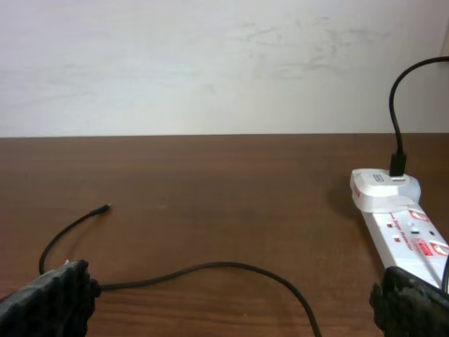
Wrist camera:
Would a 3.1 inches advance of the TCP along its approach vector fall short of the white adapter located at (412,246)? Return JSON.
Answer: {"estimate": true}
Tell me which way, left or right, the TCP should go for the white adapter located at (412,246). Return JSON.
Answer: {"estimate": "right"}
